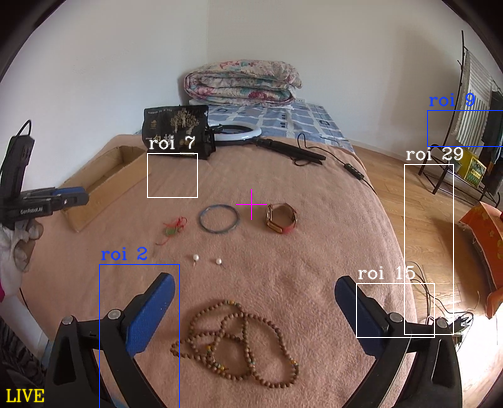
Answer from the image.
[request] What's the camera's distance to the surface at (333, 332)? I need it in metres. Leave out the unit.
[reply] 0.203
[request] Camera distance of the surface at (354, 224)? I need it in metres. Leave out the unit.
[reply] 0.346
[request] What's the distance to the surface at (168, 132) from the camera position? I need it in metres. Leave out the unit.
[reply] 0.483
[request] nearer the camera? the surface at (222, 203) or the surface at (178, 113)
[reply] surface at (222, 203)
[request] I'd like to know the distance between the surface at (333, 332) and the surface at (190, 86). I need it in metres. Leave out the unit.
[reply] 1.383
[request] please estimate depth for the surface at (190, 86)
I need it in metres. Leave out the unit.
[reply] 0.998
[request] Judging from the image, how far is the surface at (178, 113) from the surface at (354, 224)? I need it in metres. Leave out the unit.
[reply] 0.515
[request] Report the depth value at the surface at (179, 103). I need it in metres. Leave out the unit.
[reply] 1.088
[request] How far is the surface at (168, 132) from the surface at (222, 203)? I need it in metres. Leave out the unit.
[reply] 0.308
